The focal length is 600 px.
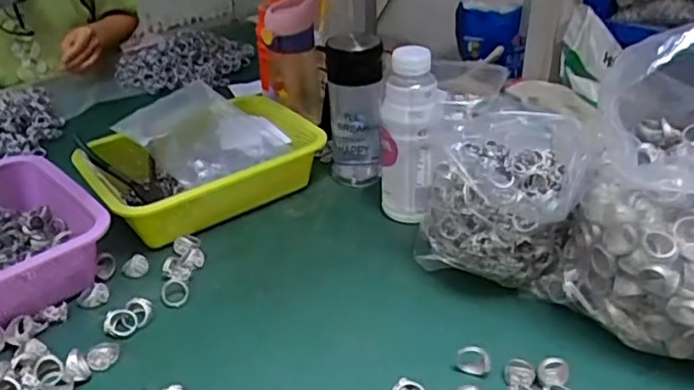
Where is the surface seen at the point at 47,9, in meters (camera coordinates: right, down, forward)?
(-0.548, -0.340, 1.102)

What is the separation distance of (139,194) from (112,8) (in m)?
0.627

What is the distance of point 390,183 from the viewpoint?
692 mm

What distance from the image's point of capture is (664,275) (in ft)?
1.472

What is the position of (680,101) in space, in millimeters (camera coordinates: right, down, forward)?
(294, -83, 529)

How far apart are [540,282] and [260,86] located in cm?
58.5

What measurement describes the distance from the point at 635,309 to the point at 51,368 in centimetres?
49.4

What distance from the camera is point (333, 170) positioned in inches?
31.38

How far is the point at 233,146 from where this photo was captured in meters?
0.783

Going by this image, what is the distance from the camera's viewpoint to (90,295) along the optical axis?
1.949ft

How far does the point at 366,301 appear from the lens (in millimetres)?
609

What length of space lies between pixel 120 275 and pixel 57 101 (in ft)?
1.716

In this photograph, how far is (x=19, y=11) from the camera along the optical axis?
104.0 cm

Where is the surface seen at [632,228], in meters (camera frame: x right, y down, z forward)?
(0.225, 0.026, 0.474)

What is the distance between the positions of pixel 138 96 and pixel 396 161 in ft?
1.920

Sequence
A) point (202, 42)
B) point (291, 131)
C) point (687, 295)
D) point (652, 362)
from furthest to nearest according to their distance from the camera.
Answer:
point (202, 42) → point (291, 131) → point (652, 362) → point (687, 295)

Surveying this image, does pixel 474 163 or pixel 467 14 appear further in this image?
pixel 467 14

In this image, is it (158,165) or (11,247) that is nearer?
(11,247)

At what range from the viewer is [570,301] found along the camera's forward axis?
562 millimetres

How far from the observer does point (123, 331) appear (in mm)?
562

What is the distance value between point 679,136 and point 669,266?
0.159 m

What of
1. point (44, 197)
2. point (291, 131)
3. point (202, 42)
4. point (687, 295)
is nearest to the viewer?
point (687, 295)

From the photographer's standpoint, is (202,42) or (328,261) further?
(202,42)
